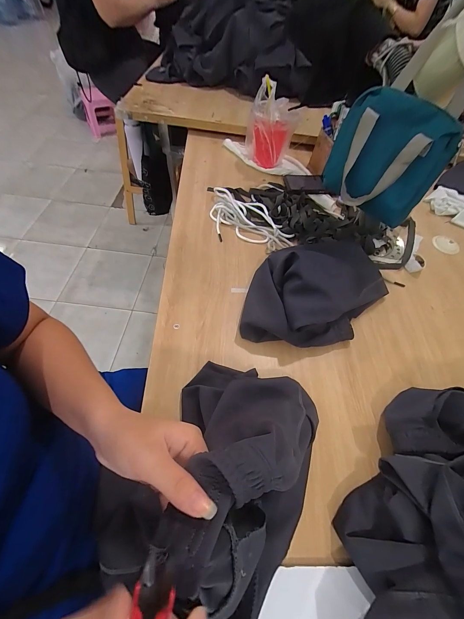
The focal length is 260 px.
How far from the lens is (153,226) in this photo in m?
1.727

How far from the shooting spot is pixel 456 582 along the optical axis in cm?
24.3

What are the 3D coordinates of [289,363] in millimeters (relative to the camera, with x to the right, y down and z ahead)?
(104, 97, 460)

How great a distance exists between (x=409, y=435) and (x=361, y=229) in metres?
0.460

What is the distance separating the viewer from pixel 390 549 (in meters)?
0.292

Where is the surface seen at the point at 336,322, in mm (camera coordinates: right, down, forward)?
(190, 24, 466)

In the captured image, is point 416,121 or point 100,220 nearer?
point 416,121

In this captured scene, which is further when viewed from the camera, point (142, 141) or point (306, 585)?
point (142, 141)

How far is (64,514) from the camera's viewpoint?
27.6 centimetres

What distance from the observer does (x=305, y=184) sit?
77.7 cm

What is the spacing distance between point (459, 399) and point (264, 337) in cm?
30.9

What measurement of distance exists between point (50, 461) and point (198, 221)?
1.803ft

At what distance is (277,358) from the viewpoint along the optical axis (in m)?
0.463

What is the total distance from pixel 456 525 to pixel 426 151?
0.503 metres

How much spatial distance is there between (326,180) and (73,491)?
0.678 meters

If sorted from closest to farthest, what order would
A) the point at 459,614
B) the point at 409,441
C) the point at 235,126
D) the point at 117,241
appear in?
the point at 459,614, the point at 409,441, the point at 235,126, the point at 117,241

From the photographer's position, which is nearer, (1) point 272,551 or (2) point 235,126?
(1) point 272,551

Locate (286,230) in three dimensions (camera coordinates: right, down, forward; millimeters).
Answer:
(135, -192, 635)

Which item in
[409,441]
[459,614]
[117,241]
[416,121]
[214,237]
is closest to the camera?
[459,614]

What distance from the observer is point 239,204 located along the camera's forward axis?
0.688 metres

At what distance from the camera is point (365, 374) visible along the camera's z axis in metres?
0.460

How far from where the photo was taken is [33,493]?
0.271 meters
